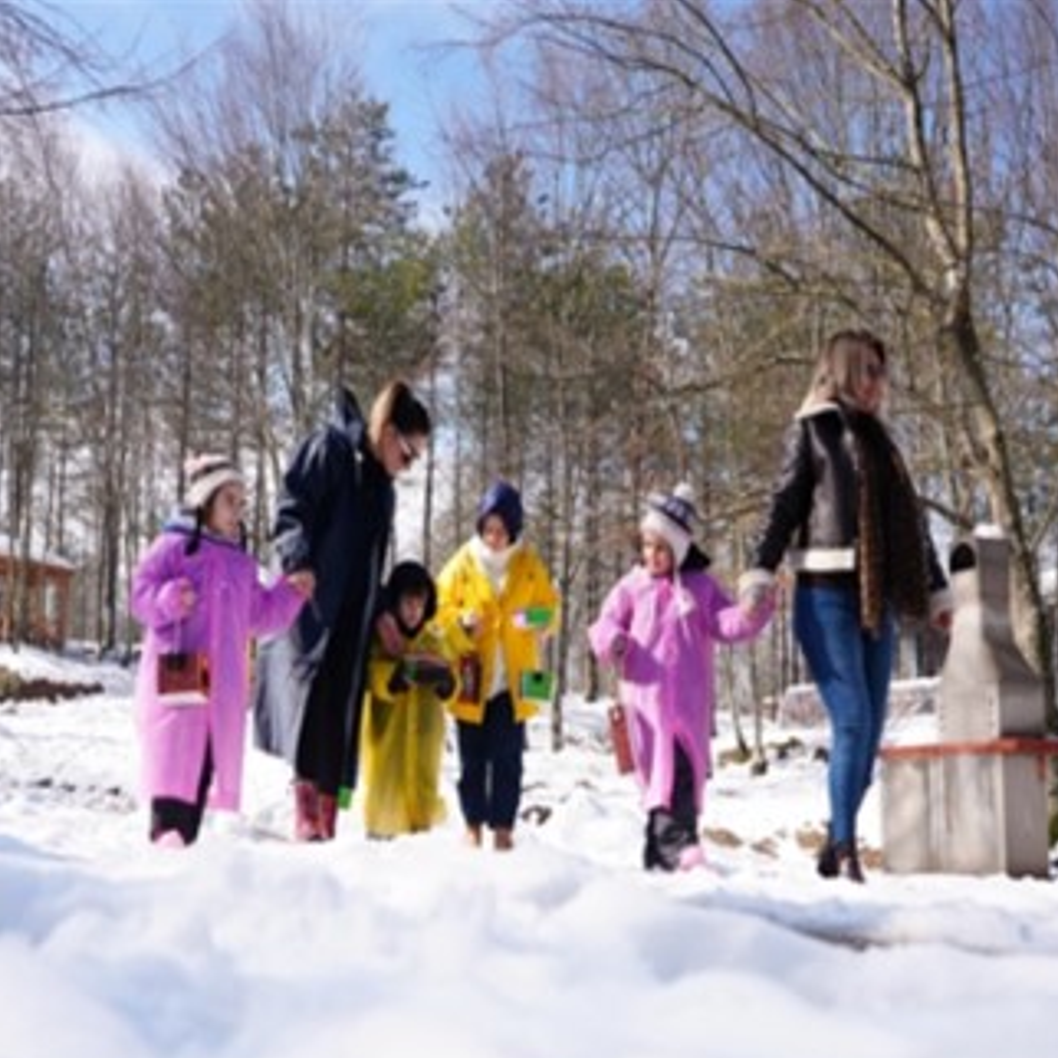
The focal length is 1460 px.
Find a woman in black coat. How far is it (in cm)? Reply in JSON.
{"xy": [336, 593], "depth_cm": 487.4}
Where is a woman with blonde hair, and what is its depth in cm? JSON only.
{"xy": [852, 566], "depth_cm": 423.3}
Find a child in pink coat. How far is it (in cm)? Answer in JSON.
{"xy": [211, 629], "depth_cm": 480.1}
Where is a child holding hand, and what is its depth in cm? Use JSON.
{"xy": [671, 668], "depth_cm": 500.7}
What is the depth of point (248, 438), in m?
4.66
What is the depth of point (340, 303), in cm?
435.3
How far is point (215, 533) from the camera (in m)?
4.75
